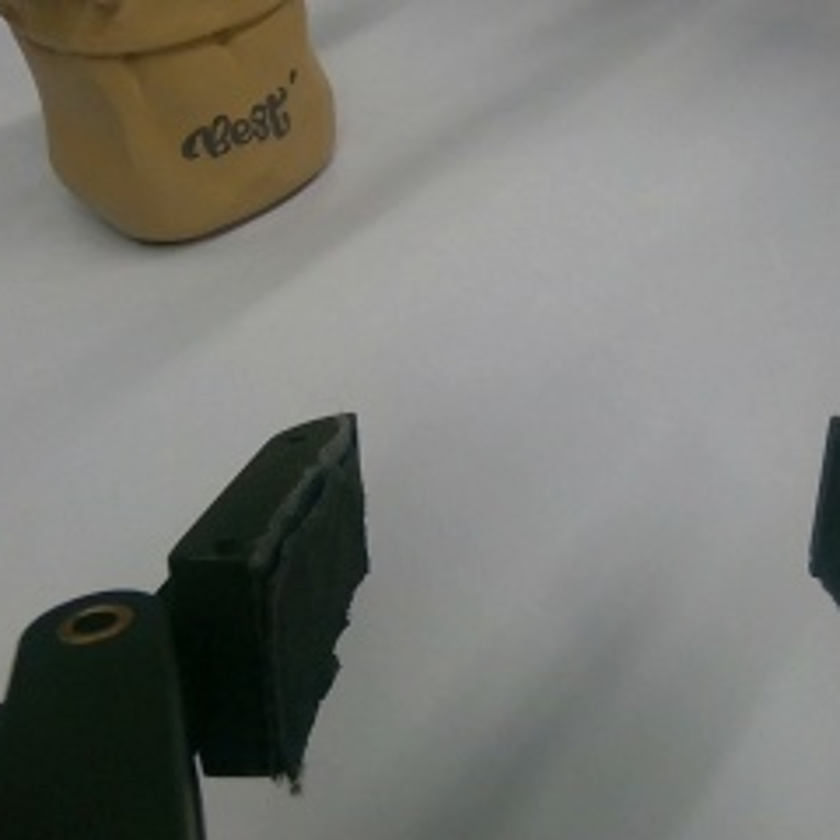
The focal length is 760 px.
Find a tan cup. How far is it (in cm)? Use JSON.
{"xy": [187, 99], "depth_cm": 20.0}
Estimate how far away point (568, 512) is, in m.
0.190
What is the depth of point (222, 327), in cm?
21.8
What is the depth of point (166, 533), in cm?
18.2
